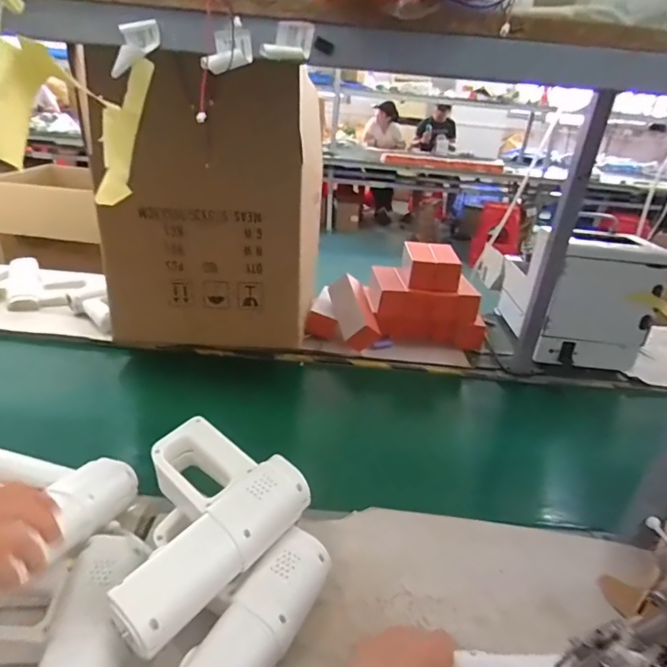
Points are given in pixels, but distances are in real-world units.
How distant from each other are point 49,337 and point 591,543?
1027mm

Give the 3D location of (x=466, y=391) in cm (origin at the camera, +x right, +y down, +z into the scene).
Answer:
(29.6, 12.9, 104.8)

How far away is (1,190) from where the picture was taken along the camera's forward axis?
1.71 meters

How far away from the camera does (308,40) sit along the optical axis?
396 millimetres

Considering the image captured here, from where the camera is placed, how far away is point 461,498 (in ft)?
3.97

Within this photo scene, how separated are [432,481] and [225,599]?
84.0cm

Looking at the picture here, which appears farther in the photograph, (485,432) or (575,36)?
(485,432)

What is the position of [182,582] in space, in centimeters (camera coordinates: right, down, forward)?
(-13.4, 22.2, 41.9)

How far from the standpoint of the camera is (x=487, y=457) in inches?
44.80

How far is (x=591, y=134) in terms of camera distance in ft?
2.59

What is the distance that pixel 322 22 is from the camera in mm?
385

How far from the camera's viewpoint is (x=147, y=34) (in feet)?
1.31

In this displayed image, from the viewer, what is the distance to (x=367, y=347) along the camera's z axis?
1.03 meters

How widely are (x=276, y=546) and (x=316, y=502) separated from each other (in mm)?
807

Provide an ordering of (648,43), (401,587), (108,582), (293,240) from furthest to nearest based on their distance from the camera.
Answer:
(293,240) > (401,587) > (108,582) > (648,43)

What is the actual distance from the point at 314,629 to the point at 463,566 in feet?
0.60

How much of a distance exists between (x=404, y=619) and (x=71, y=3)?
658 mm

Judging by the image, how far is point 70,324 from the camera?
1.02 meters

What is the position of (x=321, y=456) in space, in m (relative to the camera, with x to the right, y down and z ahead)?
(-0.032, 0.329, 1.254)

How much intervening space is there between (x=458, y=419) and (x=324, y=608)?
67.2 cm

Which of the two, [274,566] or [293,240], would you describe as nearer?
[274,566]

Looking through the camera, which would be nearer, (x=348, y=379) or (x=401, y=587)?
(x=401, y=587)

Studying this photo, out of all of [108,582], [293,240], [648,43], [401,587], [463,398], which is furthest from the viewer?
[463,398]
